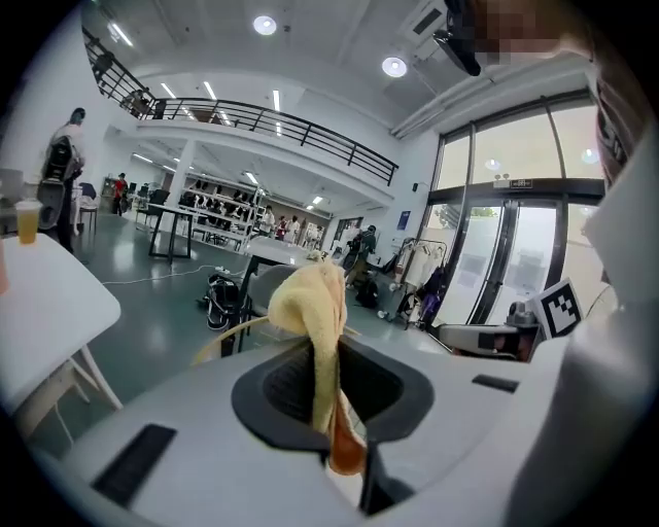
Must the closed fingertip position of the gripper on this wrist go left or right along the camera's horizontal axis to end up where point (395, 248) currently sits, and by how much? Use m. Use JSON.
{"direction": "right", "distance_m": 1.457}

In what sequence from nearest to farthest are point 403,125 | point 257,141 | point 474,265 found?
point 474,265 → point 257,141 → point 403,125

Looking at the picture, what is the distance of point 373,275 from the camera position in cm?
304.4

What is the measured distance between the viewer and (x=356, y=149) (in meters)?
3.48

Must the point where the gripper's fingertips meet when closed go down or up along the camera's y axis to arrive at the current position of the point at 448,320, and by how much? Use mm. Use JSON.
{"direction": "down", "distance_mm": 887}

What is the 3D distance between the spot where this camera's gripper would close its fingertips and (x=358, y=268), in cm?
360.6

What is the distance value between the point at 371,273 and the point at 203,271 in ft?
9.45

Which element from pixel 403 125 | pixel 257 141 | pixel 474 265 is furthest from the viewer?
pixel 403 125

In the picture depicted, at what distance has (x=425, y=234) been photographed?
117.82 inches

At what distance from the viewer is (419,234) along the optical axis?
307.6 cm

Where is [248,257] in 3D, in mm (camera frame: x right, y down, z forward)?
(-1785, -94, 3215)

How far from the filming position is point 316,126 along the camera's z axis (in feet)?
9.79

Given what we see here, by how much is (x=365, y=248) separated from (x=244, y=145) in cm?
344.5

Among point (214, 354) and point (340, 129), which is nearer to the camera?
point (214, 354)

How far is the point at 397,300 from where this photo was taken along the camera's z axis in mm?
2337

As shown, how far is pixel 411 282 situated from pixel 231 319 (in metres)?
3.16

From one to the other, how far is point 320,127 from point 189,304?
4.20 metres

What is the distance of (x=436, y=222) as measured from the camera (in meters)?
2.82

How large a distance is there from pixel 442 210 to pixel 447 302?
1851mm

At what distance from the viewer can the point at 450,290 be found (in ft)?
7.13

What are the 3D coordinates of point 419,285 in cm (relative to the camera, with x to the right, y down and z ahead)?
(148.3, 38.9, 234.6)

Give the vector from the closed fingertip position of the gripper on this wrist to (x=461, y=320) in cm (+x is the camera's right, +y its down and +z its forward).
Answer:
(197.7, 82.8, 173.3)

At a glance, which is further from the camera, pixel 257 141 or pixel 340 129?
pixel 340 129

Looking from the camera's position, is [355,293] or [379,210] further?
[379,210]

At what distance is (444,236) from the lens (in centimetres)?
255.9

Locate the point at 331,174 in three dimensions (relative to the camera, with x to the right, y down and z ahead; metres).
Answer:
(0.033, -1.958, 3.204)

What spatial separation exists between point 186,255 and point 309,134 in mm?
3638
